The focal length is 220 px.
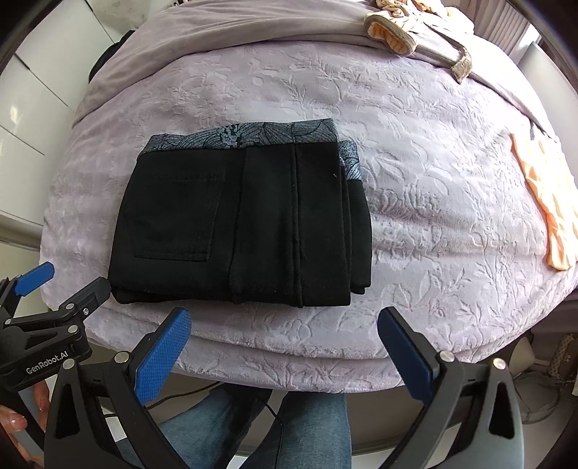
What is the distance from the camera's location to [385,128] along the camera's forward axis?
24.9cm

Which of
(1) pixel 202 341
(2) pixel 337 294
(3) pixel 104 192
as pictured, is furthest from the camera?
(3) pixel 104 192

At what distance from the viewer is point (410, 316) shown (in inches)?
7.97

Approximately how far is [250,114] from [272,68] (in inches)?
4.86

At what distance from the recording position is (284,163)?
19.6 cm

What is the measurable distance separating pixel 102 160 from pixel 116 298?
0.902ft

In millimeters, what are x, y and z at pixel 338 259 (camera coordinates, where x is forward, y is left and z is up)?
(173, -43, -11)

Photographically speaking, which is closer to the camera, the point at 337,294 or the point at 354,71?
the point at 337,294

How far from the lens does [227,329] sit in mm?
203

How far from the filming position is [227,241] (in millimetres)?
185

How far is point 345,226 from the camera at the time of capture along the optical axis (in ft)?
0.614

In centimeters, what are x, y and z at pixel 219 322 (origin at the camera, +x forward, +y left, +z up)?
(20.6, 6.4, -7.7)

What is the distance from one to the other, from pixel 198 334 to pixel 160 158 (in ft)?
0.642

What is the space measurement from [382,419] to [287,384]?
2.966 ft

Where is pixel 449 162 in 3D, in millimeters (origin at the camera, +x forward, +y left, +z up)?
(233, -233, 116)

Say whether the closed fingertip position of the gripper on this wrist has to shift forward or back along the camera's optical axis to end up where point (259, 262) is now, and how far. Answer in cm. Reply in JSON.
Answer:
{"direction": "forward", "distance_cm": 4.5}

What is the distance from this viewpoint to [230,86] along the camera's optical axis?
0.922 feet

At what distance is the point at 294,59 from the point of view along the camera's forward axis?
286mm

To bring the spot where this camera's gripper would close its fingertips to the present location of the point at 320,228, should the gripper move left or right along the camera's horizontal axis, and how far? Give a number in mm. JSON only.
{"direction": "right", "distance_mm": 29}

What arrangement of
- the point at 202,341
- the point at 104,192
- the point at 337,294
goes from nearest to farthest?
1. the point at 337,294
2. the point at 202,341
3. the point at 104,192

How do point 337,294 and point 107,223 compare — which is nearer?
point 337,294

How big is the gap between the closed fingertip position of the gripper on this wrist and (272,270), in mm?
46

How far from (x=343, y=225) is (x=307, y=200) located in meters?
0.037

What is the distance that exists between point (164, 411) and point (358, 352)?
3.421 feet

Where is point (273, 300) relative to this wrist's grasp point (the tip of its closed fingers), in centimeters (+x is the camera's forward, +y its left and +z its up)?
(4.2, 1.0, -0.7)

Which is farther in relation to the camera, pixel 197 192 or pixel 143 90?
pixel 143 90

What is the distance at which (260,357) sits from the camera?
7.98 inches
